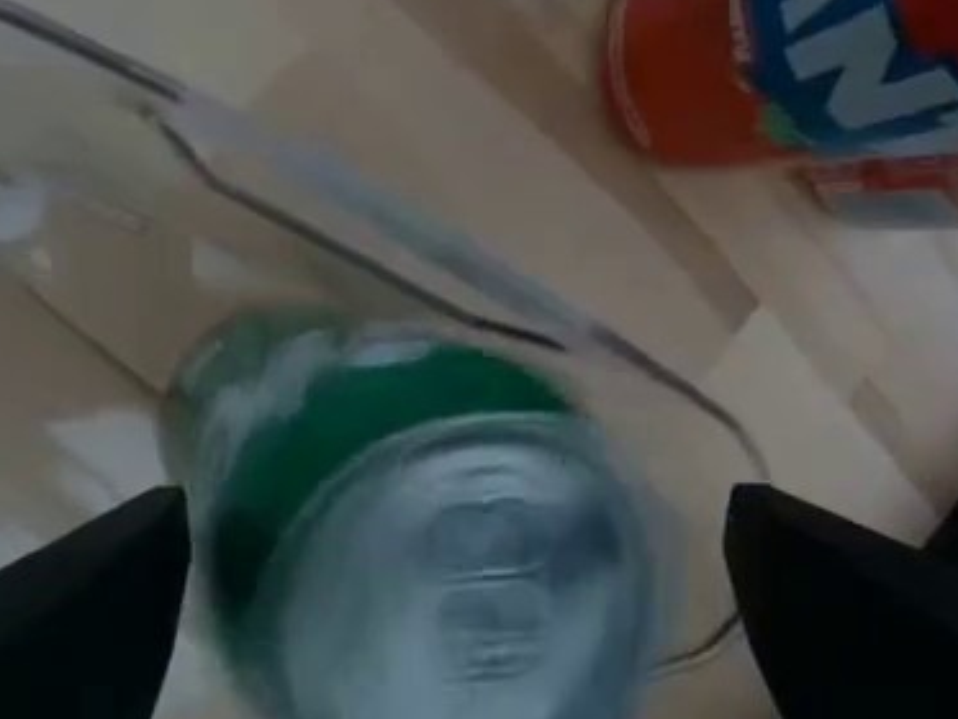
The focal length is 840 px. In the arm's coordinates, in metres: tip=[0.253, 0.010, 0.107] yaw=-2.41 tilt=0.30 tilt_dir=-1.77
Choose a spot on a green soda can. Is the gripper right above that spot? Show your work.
Green soda can: at (425, 537)
Spot straight below the gripper: (449, 514)
Offset right in the picture ≈ -0.006 m
Offset up in the picture ≈ 0.000 m
Picture right, in the arm's axes = (cos(yaw), sin(yaw)) = (cos(-2.41), sin(-2.41)) = (-0.744, -0.668)
Picture up, in the arm's axes = (-sin(yaw), cos(yaw)) = (0.668, -0.744)
Move = offset right × picture right + offset up × picture up = -0.006 × (-0.744, -0.668) + 0.000 × (0.668, -0.744) = (0.004, 0.004) m
Goal = tip + move = (0.253, 0.010) + (0.004, 0.004) = (0.257, 0.014) m
Length of the move = √(0.004² + 0.004²) = 0.006 m
Lined up (within 0.02 m)? 0.006 < 0.02, so yes
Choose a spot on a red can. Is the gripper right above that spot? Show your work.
Red can: at (836, 32)
Spot straight below the gripper: (449, 514)
Offset right in the picture ≈ 0.087 m
Offset up in the picture ≈ 0.073 m
Picture right, in the arm's axes = (cos(yaw), sin(yaw)) = (cos(-2.41), sin(-2.41)) = (-0.744, -0.668)
Picture up, in the arm's axes = (-sin(yaw), cos(yaw)) = (0.668, -0.744)
Move = offset right × picture right + offset up × picture up = 0.087 × (-0.744, -0.668) + 0.073 × (0.668, -0.744) = (-0.016, -0.112) m
Goal = tip + move = (0.253, 0.010) + (-0.016, -0.112) = (0.237, -0.102) m
Length of the move = √((-0.016)² + (-0.112)²) = 0.113 m
Lined up (within 0.02 m)? 0.113 ≥ 0.02, so no
